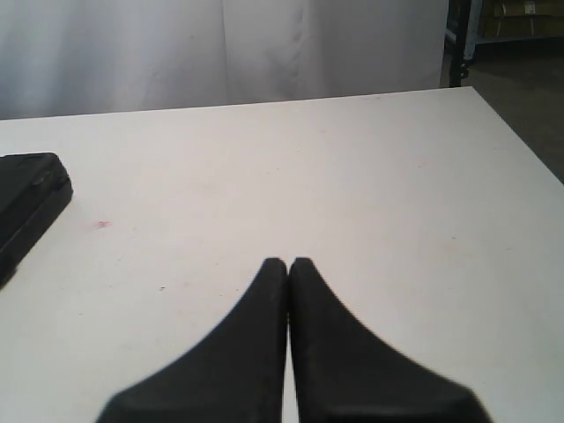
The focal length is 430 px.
Depth to the point at <513, 268>, please. Report lengths in m. Return JSON.
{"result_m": 0.362}
distance camera the point at <447, 168>
Report lengths in m. Return JSON.
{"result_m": 0.493}
the depth at the point at <426, 380>? Report lengths in m. Return JSON.
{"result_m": 0.060}
